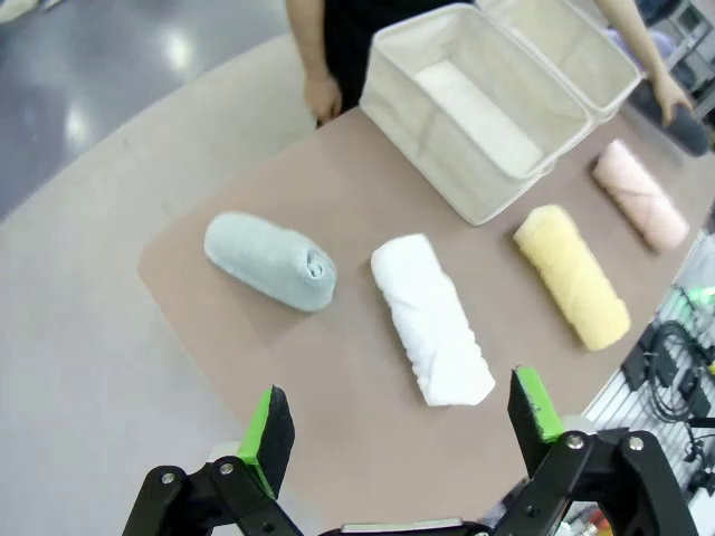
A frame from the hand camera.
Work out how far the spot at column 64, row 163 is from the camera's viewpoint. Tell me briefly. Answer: It's roughly 1.45 m from the lens.
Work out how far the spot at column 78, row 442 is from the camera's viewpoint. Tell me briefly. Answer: It's roughly 1.18 m from the lens.
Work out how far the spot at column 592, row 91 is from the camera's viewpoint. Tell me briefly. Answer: It's roughly 0.66 m from the lens.
